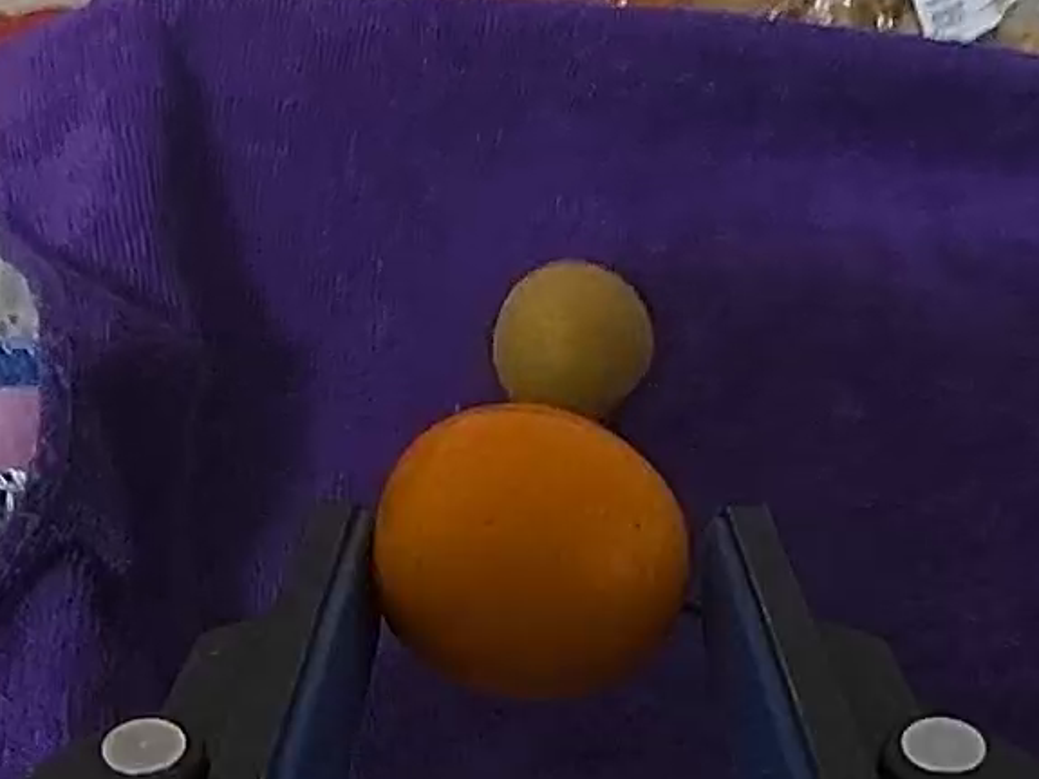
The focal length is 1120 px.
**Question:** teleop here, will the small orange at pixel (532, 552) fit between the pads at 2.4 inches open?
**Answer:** Yes.

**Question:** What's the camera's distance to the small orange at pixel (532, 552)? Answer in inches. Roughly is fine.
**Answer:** 4 inches.

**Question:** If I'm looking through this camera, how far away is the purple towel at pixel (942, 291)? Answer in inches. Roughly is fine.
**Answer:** 9 inches.

